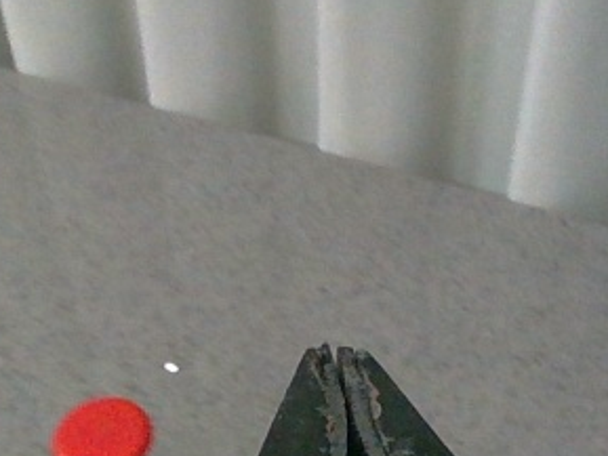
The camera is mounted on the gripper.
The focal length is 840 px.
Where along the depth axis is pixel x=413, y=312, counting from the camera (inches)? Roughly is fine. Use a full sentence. Pixel x=413, y=312 lies at roughly 19in from the camera.
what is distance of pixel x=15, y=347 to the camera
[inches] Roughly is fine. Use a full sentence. In camera coordinates, pixel x=15, y=347 has a depth of 18in.
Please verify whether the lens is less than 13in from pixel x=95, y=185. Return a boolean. false
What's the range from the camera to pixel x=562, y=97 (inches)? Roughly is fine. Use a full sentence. Relative to the camera, pixel x=562, y=97 sits at a depth of 21in.
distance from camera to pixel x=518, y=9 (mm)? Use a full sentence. From the viewpoint of this photo, pixel x=518, y=9 is 525mm away.
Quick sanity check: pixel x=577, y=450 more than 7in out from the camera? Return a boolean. true
